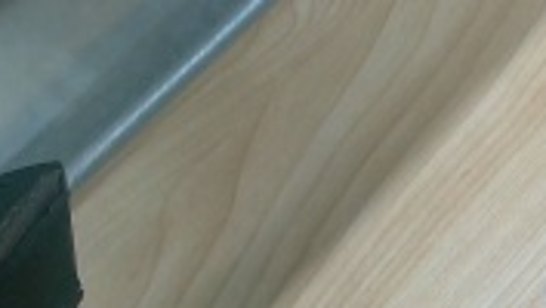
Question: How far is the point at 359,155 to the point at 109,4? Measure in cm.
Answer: 11.9cm

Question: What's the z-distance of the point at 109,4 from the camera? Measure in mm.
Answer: 279mm

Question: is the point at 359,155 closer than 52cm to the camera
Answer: yes

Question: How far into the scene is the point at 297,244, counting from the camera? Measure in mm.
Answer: 245mm

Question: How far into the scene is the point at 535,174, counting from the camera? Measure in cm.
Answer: 25.4cm

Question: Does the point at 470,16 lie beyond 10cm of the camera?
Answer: yes

